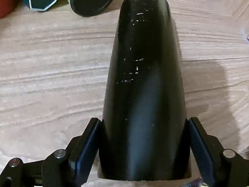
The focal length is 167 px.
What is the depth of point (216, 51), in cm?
25.7
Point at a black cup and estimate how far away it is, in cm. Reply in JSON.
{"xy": [144, 93], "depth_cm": 10.1}
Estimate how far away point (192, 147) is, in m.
0.095
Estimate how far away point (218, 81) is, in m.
0.219
